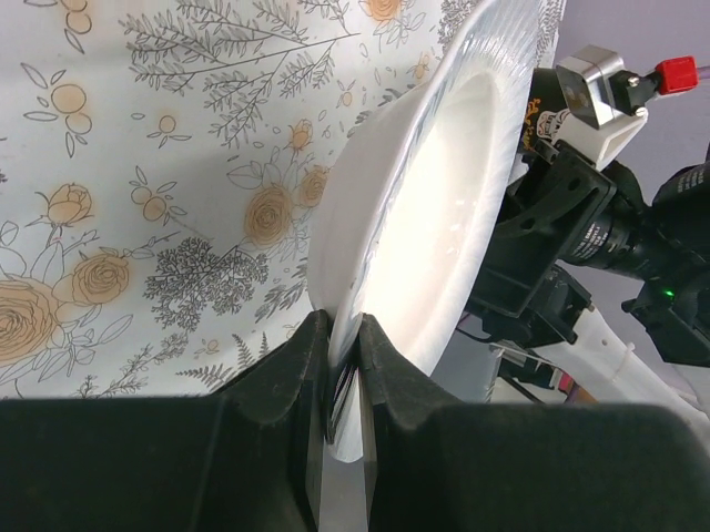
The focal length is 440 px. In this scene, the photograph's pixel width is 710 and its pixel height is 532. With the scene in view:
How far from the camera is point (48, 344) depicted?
20.1 cm

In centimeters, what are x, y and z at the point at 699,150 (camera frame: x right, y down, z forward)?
(43.9, -14.9, 53.4)

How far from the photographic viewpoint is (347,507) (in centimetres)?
57.1

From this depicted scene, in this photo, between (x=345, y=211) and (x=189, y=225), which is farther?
(x=189, y=225)

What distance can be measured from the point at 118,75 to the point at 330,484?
0.467 metres

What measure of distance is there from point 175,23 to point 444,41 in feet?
0.796

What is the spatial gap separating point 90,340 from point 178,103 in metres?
0.125

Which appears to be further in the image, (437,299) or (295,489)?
(437,299)

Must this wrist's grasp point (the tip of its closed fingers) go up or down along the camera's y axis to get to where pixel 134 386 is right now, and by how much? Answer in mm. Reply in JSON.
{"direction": "down", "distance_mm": 48}

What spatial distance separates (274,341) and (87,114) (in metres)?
0.198

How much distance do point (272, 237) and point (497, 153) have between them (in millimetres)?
148

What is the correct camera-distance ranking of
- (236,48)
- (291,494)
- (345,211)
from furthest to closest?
1. (236,48)
2. (345,211)
3. (291,494)

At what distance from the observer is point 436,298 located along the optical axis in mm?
234

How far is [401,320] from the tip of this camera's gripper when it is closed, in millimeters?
78

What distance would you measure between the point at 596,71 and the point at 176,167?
24.3cm

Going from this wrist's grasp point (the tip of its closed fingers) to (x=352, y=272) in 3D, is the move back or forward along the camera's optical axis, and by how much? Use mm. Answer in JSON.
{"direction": "back", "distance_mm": 28}

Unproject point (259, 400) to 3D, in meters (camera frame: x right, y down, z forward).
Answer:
(-0.015, 0.023, 0.076)

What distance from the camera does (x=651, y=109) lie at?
54.7 centimetres

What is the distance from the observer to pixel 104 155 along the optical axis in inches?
7.54

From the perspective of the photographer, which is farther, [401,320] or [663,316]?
[663,316]

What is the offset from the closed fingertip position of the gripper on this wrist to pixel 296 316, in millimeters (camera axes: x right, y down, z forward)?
(-37, 18, 190)

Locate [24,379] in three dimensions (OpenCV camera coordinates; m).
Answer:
(-0.149, 0.051, 0.199)

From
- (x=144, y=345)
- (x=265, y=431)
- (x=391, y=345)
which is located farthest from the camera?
(x=144, y=345)

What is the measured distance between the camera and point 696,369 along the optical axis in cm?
33.7

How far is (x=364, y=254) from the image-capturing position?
0.117 m

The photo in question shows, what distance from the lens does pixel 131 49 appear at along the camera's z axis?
0.184m

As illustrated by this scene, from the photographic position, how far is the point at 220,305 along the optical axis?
0.275m
